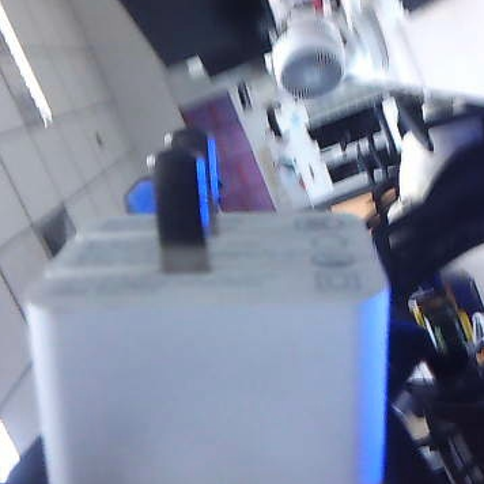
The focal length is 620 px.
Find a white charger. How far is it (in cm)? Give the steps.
Position in the image: (207, 370)
Opposite edges: (34, 356), (385, 356)
Size in pixels = 385 - 34 = 351 px
Actual size ≈ 4.5 cm
Distance = focal length · actual size / size in pixels = 620 · 4.5 / 351 = 7.9 cm
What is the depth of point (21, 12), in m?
4.46
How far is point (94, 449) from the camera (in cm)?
8.0
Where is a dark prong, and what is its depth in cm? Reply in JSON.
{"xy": [181, 203], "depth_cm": 9.3}
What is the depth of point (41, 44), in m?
4.61
